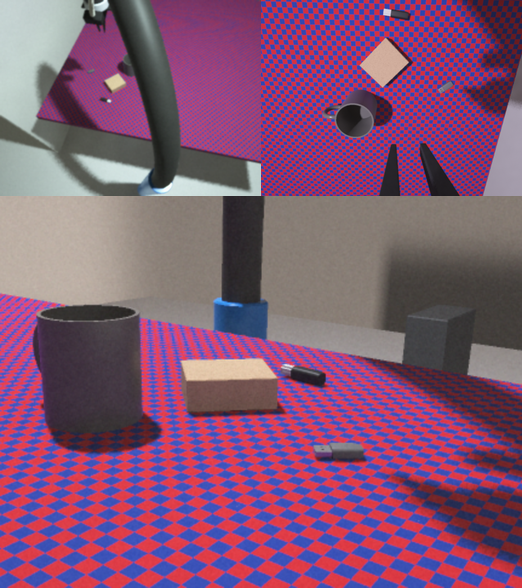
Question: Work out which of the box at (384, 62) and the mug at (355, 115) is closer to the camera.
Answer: box

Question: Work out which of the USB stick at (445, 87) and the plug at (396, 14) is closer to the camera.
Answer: plug

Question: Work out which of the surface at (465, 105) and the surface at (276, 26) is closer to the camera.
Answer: surface at (276, 26)

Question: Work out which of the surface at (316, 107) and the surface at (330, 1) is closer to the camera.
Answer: surface at (330, 1)

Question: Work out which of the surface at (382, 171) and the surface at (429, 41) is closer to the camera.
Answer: surface at (429, 41)

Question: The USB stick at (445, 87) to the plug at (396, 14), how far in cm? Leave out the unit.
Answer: 19.5

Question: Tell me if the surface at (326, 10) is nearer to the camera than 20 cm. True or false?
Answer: False

